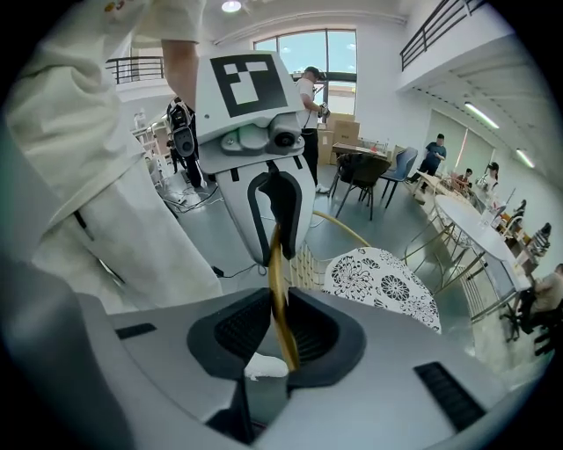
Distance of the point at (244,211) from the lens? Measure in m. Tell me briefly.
Estimated at 0.118 m.
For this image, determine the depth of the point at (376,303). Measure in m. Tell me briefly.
Estimated at 0.311 m.
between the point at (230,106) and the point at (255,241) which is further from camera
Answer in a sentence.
The point at (255,241) is deeper.
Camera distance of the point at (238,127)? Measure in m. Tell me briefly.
0.097 m or so.
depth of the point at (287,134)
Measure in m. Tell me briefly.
0.104 m or so.
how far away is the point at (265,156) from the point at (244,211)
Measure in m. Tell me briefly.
About 0.058 m.
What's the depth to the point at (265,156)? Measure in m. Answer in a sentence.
It's about 0.122 m away.
